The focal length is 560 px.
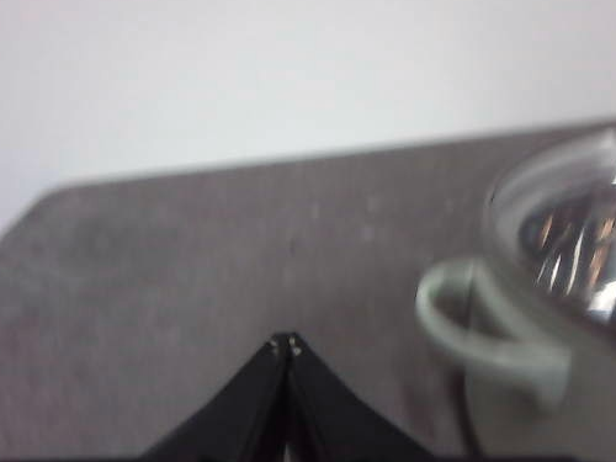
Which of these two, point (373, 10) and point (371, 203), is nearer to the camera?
point (371, 203)

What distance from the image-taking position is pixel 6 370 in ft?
1.361

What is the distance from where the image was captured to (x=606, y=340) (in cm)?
18.6

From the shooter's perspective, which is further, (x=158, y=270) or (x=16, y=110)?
(x=16, y=110)

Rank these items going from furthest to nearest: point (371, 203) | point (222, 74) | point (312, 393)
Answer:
point (222, 74) > point (371, 203) > point (312, 393)

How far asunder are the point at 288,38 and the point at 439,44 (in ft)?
0.645

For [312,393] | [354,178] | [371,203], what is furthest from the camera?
[354,178]

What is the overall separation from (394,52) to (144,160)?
0.371m

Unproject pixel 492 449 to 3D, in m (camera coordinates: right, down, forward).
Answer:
(0.087, 0.104, 0.269)

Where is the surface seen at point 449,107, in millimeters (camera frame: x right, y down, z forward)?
(194, -170, 783)

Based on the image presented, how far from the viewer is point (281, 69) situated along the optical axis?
2.439 ft

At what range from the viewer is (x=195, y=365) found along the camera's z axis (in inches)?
15.78

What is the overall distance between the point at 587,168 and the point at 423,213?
268 millimetres

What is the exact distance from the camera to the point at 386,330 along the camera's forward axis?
418 mm

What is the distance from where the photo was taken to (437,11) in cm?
72.6

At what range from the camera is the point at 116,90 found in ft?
2.419

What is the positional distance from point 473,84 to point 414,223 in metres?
0.301

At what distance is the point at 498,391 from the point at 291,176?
499 millimetres

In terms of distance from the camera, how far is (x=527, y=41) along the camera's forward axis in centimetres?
75.0

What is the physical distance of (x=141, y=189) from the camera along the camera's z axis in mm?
732

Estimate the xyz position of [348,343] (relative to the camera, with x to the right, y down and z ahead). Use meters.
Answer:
(0.029, 0.082, 0.409)

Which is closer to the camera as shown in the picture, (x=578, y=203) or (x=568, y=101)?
(x=578, y=203)

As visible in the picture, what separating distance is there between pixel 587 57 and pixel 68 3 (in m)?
0.672
